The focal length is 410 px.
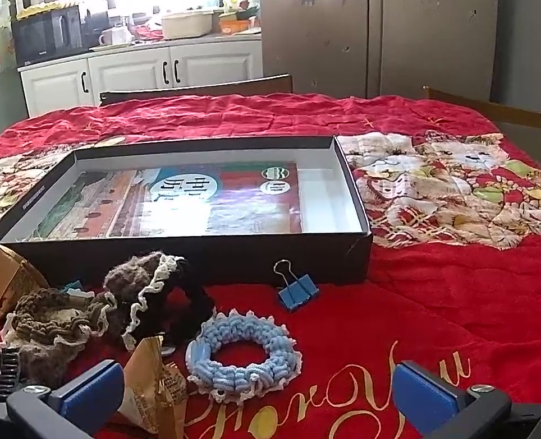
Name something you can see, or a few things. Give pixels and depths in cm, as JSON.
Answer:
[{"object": "red quilt", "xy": [515, 301], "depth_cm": 27.5}, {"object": "crumpled tan wrapper", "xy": [156, 394], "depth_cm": 18.7}, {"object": "light blue scrunchie", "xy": [244, 355], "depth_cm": 24.2}, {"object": "blue binder clip", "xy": [297, 289], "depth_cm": 28.9}]

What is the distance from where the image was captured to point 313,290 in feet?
0.950

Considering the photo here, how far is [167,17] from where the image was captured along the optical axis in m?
1.881

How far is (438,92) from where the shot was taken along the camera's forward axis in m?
0.828

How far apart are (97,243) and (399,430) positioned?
23.8 centimetres

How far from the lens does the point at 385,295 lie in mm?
290

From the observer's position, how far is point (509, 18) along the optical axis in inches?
52.20

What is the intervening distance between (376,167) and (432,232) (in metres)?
0.152

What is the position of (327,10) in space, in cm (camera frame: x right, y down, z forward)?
(21.3, -78.4, 141.4)

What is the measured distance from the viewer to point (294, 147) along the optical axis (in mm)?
481

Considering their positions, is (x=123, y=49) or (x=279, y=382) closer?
(x=279, y=382)

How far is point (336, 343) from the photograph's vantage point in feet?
0.823

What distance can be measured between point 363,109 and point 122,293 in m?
0.580

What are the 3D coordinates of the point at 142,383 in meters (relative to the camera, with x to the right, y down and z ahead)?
(-0.064, 0.081, 0.190)

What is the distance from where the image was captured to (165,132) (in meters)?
0.637

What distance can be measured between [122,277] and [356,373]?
0.494 ft

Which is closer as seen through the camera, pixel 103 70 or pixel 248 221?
pixel 248 221

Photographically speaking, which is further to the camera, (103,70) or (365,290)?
(103,70)
